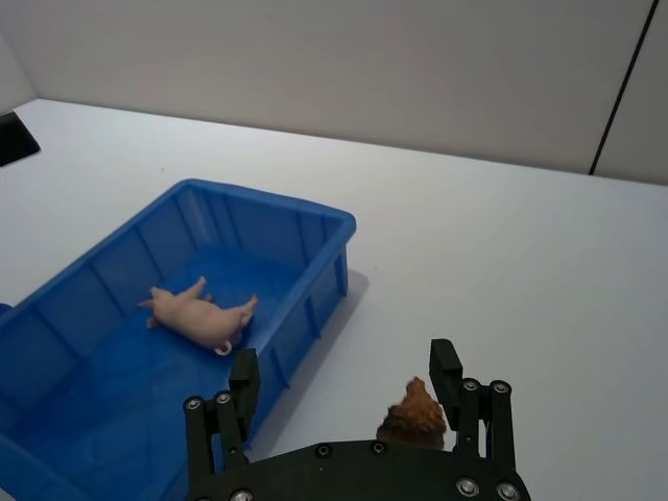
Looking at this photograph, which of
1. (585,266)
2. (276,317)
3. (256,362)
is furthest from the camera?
(585,266)

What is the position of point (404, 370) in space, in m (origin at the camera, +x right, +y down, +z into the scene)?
(0.052, 0.085, 0.294)

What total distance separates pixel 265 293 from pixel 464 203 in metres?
0.229

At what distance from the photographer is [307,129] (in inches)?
23.09

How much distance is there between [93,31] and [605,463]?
824 mm

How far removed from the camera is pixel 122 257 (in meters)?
0.332

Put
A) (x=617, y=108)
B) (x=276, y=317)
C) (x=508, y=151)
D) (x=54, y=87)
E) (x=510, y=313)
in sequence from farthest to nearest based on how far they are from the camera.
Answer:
(x=54, y=87)
(x=508, y=151)
(x=617, y=108)
(x=510, y=313)
(x=276, y=317)

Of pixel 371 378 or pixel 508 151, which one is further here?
pixel 508 151

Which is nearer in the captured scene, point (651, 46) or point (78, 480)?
point (78, 480)

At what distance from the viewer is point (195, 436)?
131 mm

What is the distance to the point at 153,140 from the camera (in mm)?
621

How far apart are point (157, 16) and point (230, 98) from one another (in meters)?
0.145

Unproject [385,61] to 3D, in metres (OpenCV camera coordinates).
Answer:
(0.062, -0.222, 0.477)

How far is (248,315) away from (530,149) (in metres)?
0.365

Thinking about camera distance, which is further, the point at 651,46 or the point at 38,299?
the point at 651,46

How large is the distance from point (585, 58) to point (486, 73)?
0.090 meters

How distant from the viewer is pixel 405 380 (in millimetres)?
288

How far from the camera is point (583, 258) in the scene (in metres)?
0.357

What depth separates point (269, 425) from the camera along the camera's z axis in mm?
272

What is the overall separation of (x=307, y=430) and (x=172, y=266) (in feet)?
0.664

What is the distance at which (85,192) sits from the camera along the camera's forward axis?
20.70 inches

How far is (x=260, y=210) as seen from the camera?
35.0cm

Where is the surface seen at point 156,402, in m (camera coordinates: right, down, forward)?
(-0.125, 0.107, 0.290)
